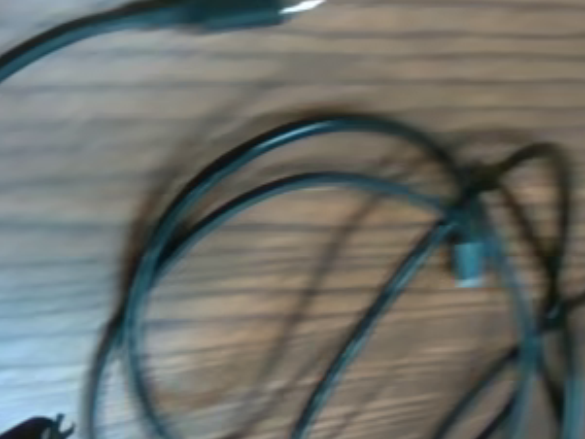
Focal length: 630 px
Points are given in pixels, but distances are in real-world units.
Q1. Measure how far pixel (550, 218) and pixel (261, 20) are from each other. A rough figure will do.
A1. 0.16 m

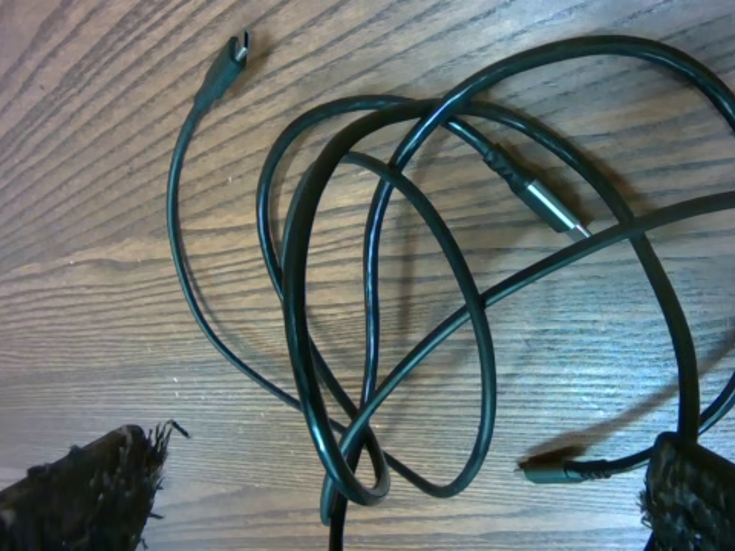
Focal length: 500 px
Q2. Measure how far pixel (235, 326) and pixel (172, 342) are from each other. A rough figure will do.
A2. 0.05 m

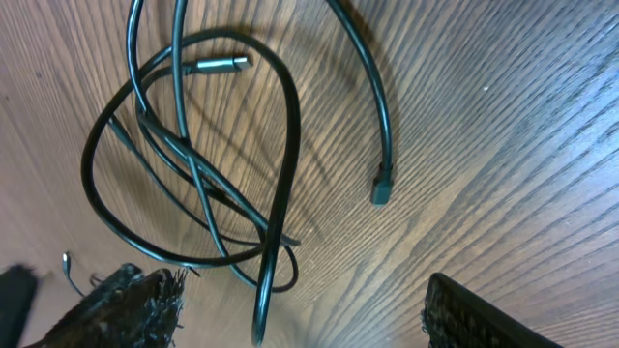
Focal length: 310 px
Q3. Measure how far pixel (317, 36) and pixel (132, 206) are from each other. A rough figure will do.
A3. 0.31 m

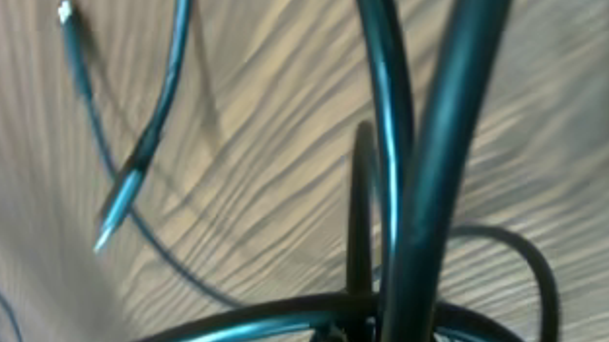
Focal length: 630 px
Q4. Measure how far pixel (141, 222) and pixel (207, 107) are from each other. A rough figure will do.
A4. 0.13 m

